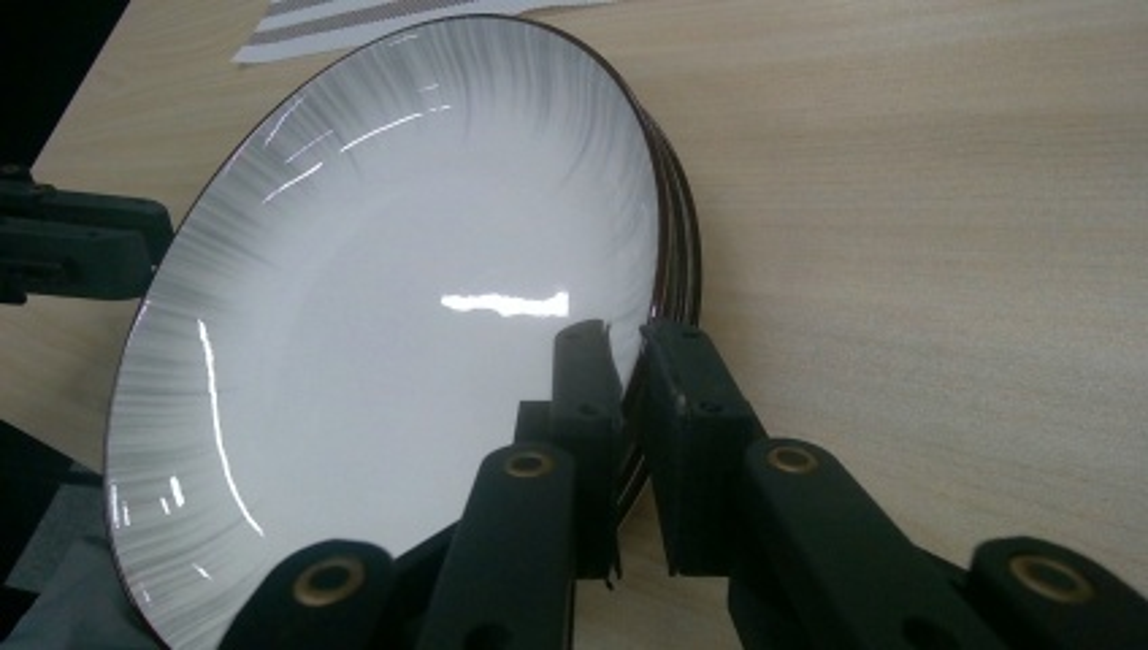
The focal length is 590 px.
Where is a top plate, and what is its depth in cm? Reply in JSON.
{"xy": [421, 223], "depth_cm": 19.9}
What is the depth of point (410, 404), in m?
0.181
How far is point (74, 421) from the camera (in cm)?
29.4
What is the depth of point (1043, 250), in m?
0.131
